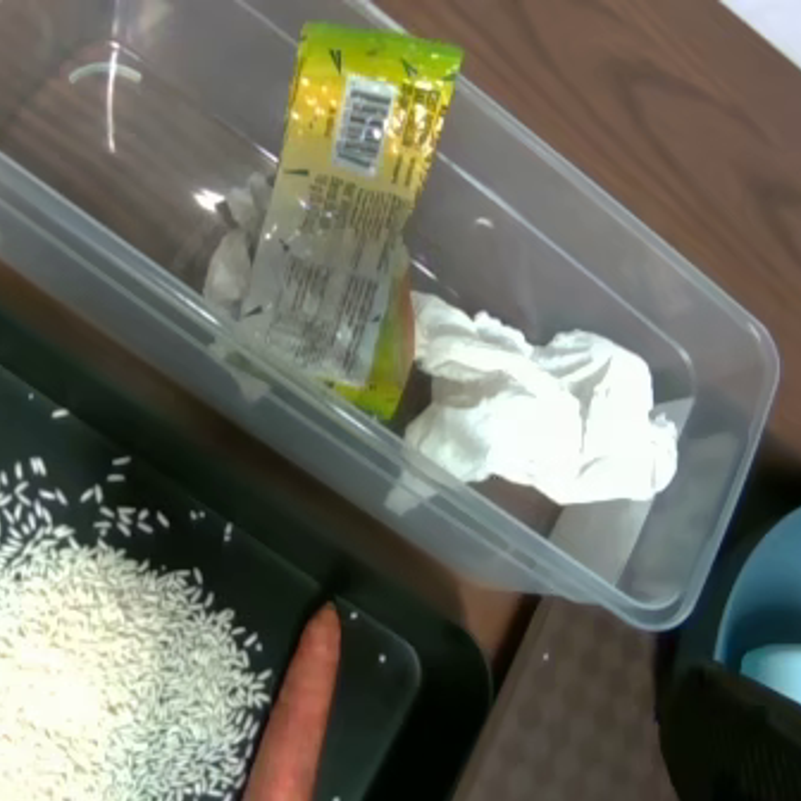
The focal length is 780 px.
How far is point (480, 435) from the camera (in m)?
0.30
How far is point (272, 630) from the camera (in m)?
0.31
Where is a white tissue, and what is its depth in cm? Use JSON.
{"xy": [539, 420], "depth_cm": 30.6}
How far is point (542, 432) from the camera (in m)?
0.31
